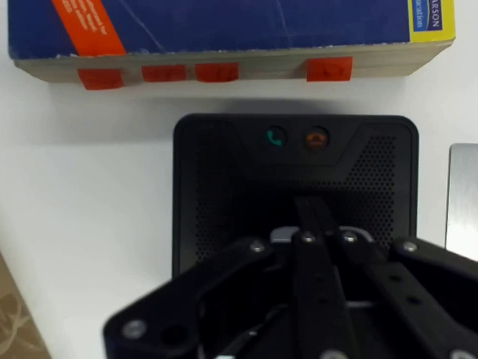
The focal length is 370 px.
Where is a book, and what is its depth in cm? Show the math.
Pixel: (217, 27)
Edge pixels: (8, 44), (450, 44)
Size in the image = 450 - 8 = 442 px
Physical size: about 24.2 cm
Distance = focal length * physical size / size in the image = 370 * 24.2 / 442 = 20.3 cm
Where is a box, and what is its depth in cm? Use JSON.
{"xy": [232, 150], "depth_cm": 17.8}
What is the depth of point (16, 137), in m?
0.250
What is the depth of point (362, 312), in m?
0.093
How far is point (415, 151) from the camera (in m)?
0.176
